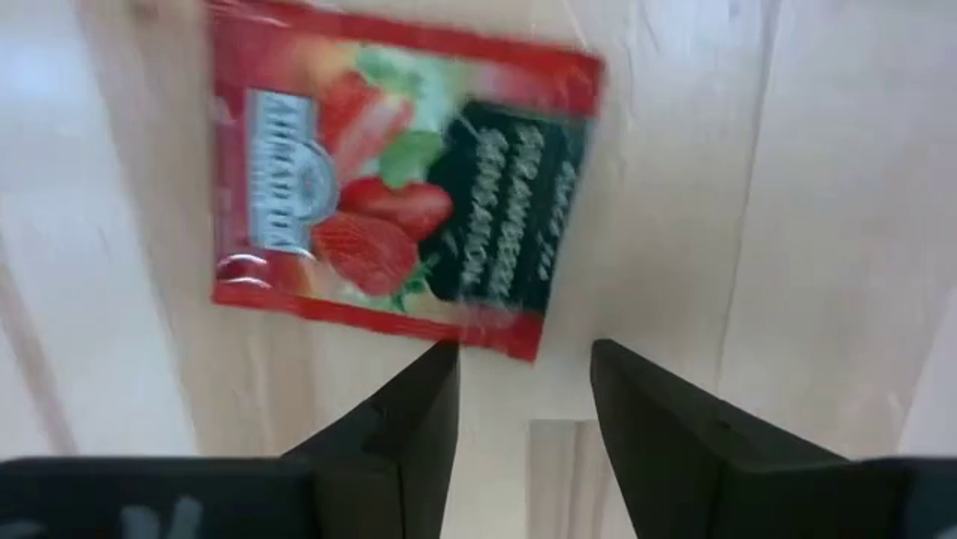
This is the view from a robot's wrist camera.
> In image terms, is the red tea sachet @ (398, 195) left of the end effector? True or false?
True
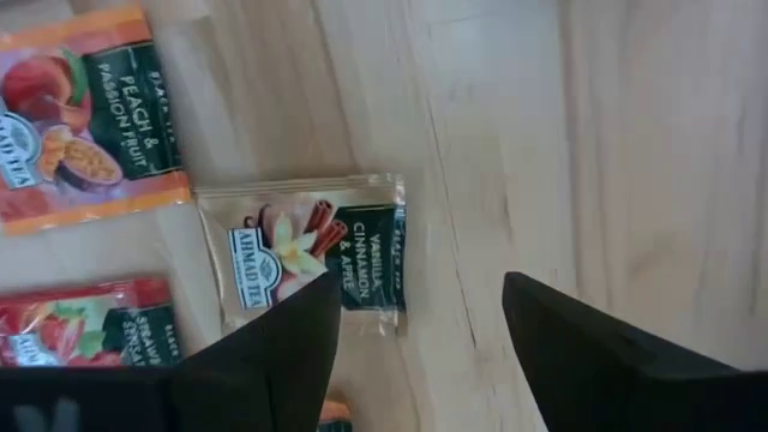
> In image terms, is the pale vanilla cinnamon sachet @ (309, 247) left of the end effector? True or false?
True
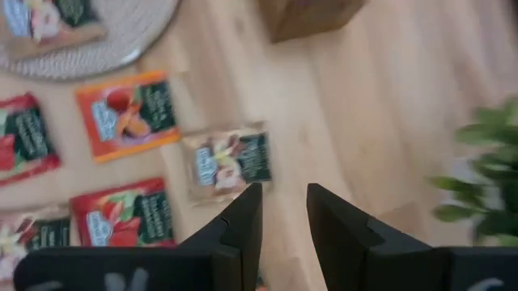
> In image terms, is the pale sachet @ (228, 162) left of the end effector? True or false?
True
